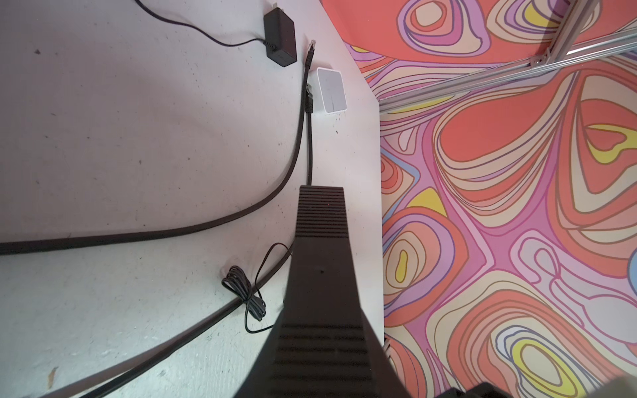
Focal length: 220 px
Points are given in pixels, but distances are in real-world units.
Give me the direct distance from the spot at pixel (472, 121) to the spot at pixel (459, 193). 0.208 meters.
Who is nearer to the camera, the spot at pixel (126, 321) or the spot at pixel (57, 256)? The spot at pixel (57, 256).
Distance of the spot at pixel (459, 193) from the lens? 0.654 meters.
